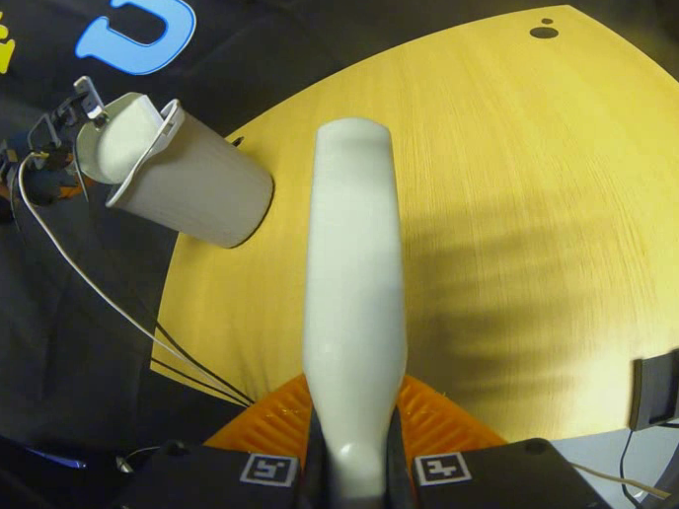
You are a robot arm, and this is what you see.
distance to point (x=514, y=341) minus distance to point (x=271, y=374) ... -159 mm
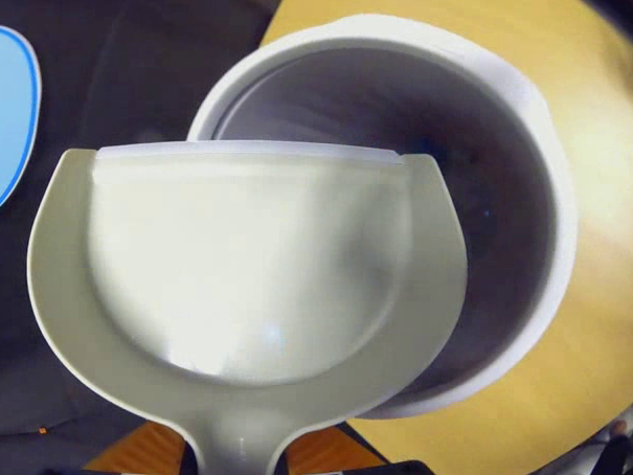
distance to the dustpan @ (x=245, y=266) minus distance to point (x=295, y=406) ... 33 mm
